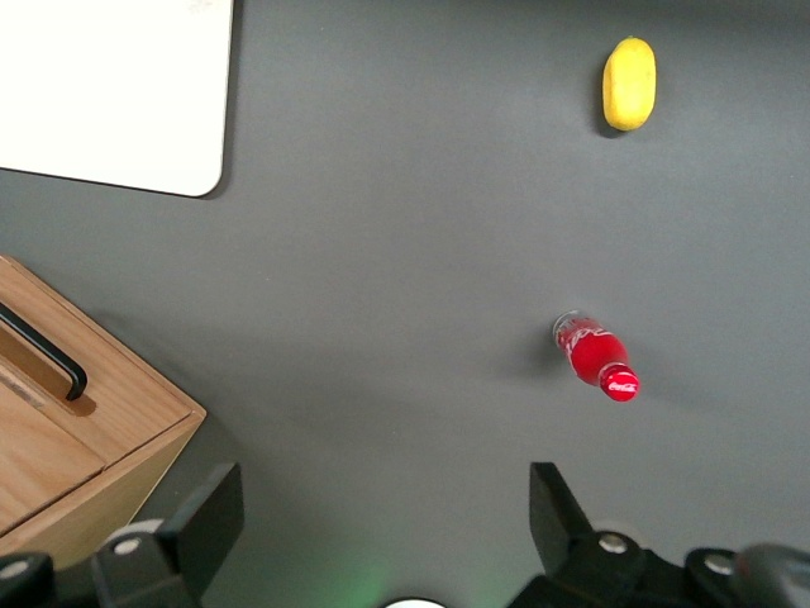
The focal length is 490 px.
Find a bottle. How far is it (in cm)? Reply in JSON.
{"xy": [595, 351], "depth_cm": 43.0}
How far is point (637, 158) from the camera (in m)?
0.524
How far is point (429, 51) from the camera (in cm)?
52.6
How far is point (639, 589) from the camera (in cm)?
8.7
